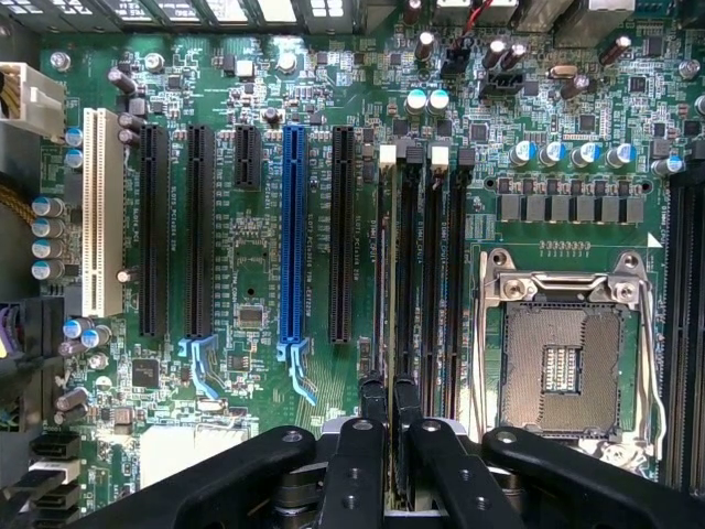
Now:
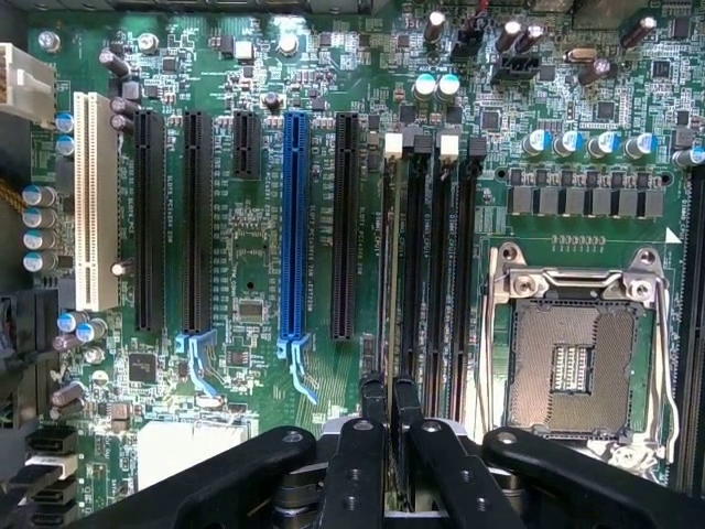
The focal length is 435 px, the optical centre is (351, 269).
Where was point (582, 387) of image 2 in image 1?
[572, 387]
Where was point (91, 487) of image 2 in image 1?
[93, 493]
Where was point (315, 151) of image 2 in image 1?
[313, 163]
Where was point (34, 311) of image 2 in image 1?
[41, 317]
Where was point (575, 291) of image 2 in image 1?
[563, 294]
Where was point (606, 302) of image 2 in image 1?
[593, 304]
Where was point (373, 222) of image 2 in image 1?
[369, 229]
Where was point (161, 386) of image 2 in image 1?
[163, 391]
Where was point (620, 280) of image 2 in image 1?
[605, 283]
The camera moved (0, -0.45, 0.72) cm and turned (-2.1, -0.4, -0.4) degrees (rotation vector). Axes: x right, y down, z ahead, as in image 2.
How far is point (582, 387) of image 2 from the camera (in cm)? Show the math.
Match in image 1: (572, 387)
Lens distortion: small
With the camera's turn undone = (572, 387) rotated by (2.1, 0.4, 0.4) degrees = (573, 372)
Shift in y = 372 - 387 = -15 px
Pixels from centre = 372 - 269 = 103 px
Depth = (focal length * move down - pixels from centre * move ahead) / shift = (435 * (-0.45) - 103 * 0.72) / (-15) = (-195.75 - 74.16) / (-15) = -269.91 / (-15) = 18.0 cm
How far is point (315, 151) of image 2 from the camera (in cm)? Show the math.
Match in image 1: (313, 163)
Lens distortion: small
With the camera's turn undone = (313, 163) rotated by (2.1, 0.4, 0.4) degrees = (317, 146)
Shift in y = 146 - 151 = -5 px, too small to triangulate
Depth ~ 17.9 cm
